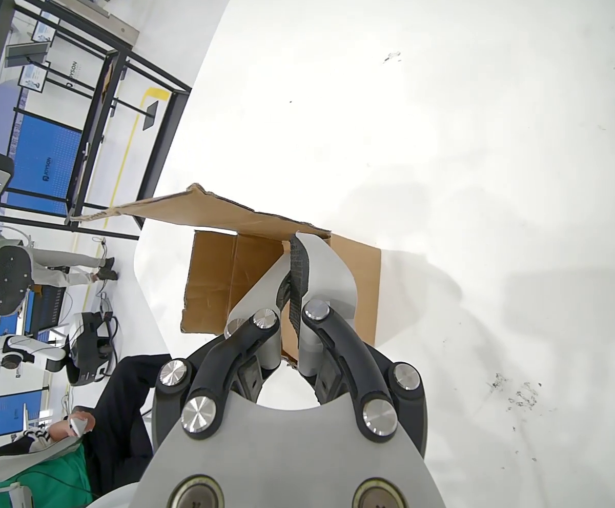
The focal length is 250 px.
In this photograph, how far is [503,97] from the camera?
150mm

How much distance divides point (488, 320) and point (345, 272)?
0.373 feet

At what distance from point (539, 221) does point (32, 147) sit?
3.954 m

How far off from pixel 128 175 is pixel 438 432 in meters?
3.374

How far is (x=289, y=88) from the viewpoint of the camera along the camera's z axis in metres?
0.276

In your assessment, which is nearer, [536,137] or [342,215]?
[536,137]

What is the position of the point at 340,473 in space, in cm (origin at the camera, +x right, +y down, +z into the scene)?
(0.7, 4.7, 5.2)

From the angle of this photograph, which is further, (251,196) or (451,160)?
(251,196)

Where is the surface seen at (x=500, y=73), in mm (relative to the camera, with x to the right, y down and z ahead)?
(130, -121, 151)

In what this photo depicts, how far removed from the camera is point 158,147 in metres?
1.265

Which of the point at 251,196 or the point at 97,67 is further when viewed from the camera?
the point at 97,67

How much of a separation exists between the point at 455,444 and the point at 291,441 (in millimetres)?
160

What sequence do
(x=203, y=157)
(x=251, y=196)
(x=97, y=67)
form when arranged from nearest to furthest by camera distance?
(x=251, y=196)
(x=203, y=157)
(x=97, y=67)

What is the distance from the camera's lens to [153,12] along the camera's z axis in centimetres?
275.5

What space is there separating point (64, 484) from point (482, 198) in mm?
1335

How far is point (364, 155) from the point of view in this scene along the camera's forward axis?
0.211 metres

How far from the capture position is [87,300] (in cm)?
301.6

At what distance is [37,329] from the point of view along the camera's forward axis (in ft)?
9.168

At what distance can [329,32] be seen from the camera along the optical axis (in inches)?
9.70

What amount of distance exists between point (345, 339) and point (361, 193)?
15.7cm

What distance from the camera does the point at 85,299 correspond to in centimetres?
305.3

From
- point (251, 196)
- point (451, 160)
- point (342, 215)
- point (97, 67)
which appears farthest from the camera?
point (97, 67)

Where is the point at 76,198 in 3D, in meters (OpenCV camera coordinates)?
(-1.110, -0.263, 1.099)
